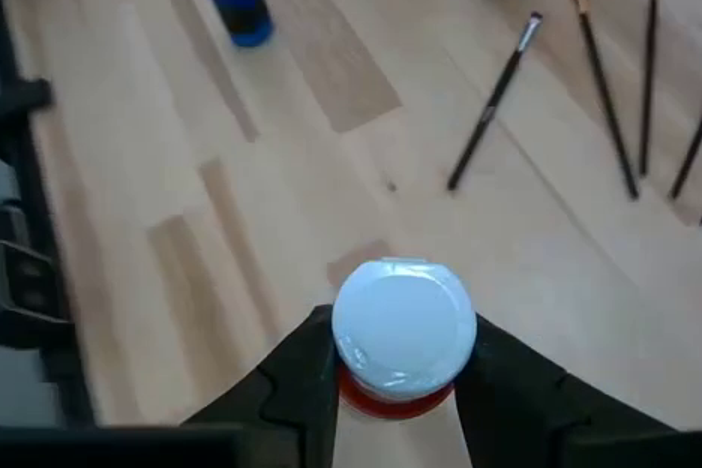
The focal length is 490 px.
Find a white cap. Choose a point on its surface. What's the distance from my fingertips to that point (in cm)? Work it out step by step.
Where the fingertips would meet: at (400, 330), depth: about 10.9 cm
White cap: at (405, 327), depth: about 9.2 cm
Ahead = object depth - fingertip depth = 9.2 - 10.9 = -1.7 cm
Right of the fingertips: about -0.1 cm
Down from the fingertips: about -0.3 cm
Total distance = sqrt(ahead^2 + right^2 + down^2) = sqrt((-1.7)^2 + (-0.1)^2 + (-0.3)^2) = 1.7 cm
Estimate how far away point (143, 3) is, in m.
0.381
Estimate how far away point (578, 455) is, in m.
0.055
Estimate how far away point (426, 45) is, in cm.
32.3
